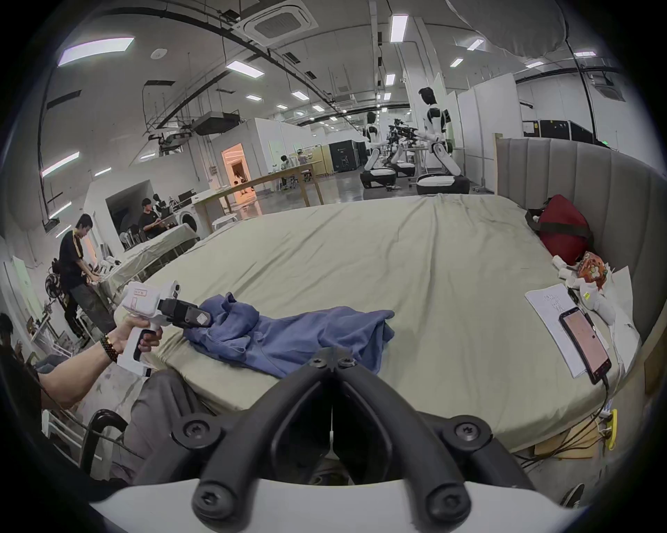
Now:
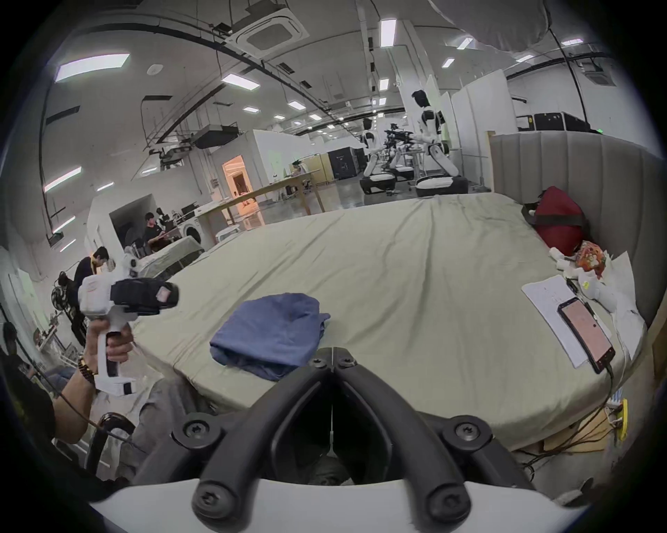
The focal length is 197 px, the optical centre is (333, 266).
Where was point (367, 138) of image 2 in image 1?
[370, 132]
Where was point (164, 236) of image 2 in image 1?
[160, 222]
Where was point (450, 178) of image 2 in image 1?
[452, 177]
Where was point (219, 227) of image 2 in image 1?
[215, 215]
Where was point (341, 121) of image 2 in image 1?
[344, 113]
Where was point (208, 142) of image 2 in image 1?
[208, 129]
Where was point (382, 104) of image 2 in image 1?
[386, 99]
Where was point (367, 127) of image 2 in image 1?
[370, 121]
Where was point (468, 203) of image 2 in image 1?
[472, 204]
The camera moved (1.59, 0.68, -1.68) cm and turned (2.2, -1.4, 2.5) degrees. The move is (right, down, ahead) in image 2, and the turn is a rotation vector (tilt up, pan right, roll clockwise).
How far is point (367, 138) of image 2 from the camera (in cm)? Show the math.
In image 1: (370, 132)
Lens distortion: too large to triangulate
Depth by eye ≈ 318.6 cm
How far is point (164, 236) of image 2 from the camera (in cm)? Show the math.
In image 1: (160, 222)
Lens distortion: too large to triangulate
Depth by eye ≈ 284.6 cm
